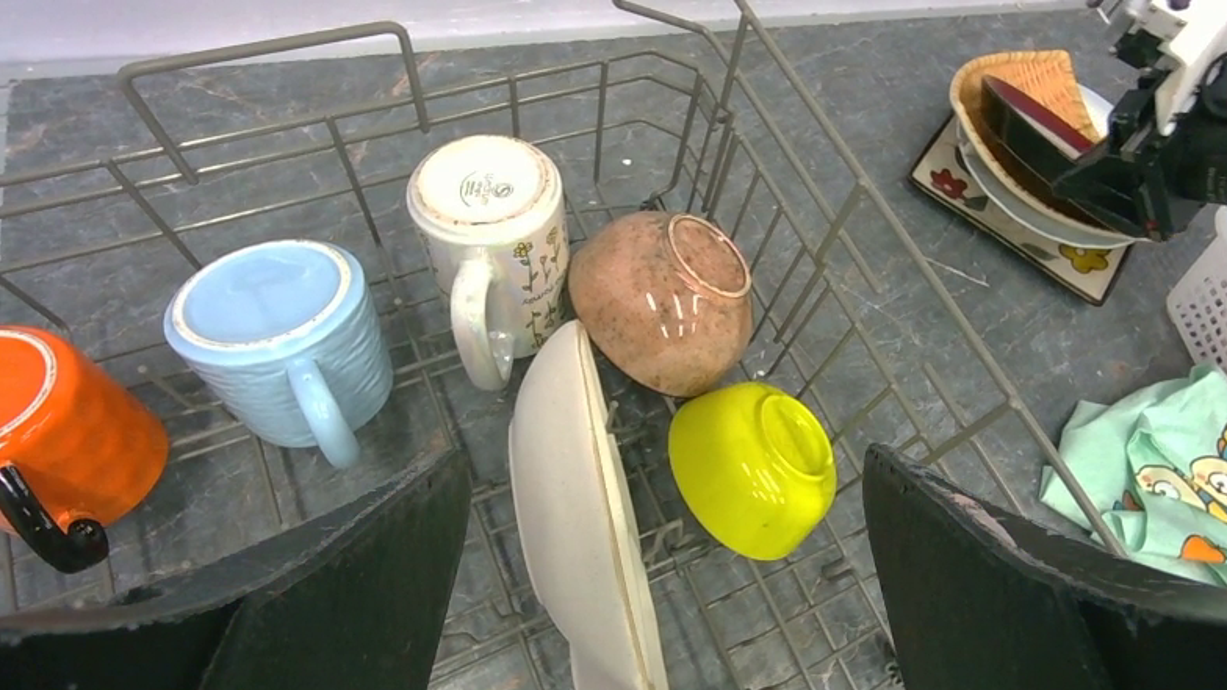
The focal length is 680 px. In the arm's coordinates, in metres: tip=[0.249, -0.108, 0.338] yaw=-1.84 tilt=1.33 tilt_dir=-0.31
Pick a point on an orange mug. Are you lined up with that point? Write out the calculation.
Orange mug: at (71, 437)
Going straight down, the gripper lands at: (624, 544)
Offset right in the image ≈ -0.260 m
Offset up in the image ≈ 0.069 m
Image right, in the arm's axes = (cos(yaw), sin(yaw)) = (cos(-1.84), sin(-1.84)) = (-0.266, -0.964)
Image up, in the arm's axes = (-sin(yaw), cos(yaw)) = (0.964, -0.266)
Move = offset right · image right + offset up · image up = -0.260 · (-0.266, -0.964) + 0.069 · (0.964, -0.266) = (0.136, 0.232) m
Target = tip + move = (0.249, -0.108) + (0.136, 0.232) = (0.385, 0.124) m
Length of the move = √(0.136² + 0.232²) = 0.269 m
Lined up (within 0.02 m)? 0.269 ≥ 0.02, so no
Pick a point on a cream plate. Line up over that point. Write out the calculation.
Cream plate: at (578, 531)
Going straight down, the gripper lands at: (624, 544)
Offset right in the image ≈ -0.016 m
Offset up in the image ≈ 0.005 m
Image right, in the arm's axes = (cos(yaw), sin(yaw)) = (cos(-1.84), sin(-1.84)) = (-0.266, -0.964)
Image up, in the arm's axes = (-sin(yaw), cos(yaw)) = (0.964, -0.266)
Move = offset right · image right + offset up · image up = -0.016 · (-0.266, -0.964) + 0.005 · (0.964, -0.266) = (0.009, 0.014) m
Target = tip + move = (0.249, -0.108) + (0.009, 0.014) = (0.258, -0.094) m
Length of the move = √(0.009² + 0.014²) = 0.017 m
Lined up already (within 0.02 m)? 0.017 < 0.02, so yes
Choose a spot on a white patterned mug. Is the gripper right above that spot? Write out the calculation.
White patterned mug: at (492, 219)
Going straight down, the gripper lands at: (624, 544)
Offset right in the image ≈ -0.068 m
Offset up in the image ≈ 0.187 m
Image right, in the arm's axes = (cos(yaw), sin(yaw)) = (cos(-1.84), sin(-1.84)) = (-0.266, -0.964)
Image up, in the arm's axes = (-sin(yaw), cos(yaw)) = (0.964, -0.266)
Move = offset right · image right + offset up · image up = -0.068 · (-0.266, -0.964) + 0.187 · (0.964, -0.266) = (0.198, 0.016) m
Target = tip + move = (0.249, -0.108) + (0.198, 0.016) = (0.447, -0.092) m
Length of the move = √(0.198² + 0.016²) = 0.199 m
Lined up (within 0.02 m)? 0.199 ≥ 0.02, so no
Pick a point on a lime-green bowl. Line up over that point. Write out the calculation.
Lime-green bowl: at (750, 470)
Going straight down, the gripper lands at: (624, 544)
Offset right in the image ≈ 0.079 m
Offset up in the image ≈ 0.066 m
Image right, in the arm's axes = (cos(yaw), sin(yaw)) = (cos(-1.84), sin(-1.84)) = (-0.266, -0.964)
Image up, in the arm's axes = (-sin(yaw), cos(yaw)) = (0.964, -0.266)
Move = offset right · image right + offset up · image up = 0.079 · (-0.266, -0.964) + 0.066 · (0.964, -0.266) = (0.043, -0.094) m
Target = tip + move = (0.249, -0.108) + (0.043, -0.094) = (0.292, -0.202) m
Length of the move = √(0.043² + (-0.094)²) = 0.103 m
Lined up already (within 0.02 m)? 0.103 ≥ 0.02, so no
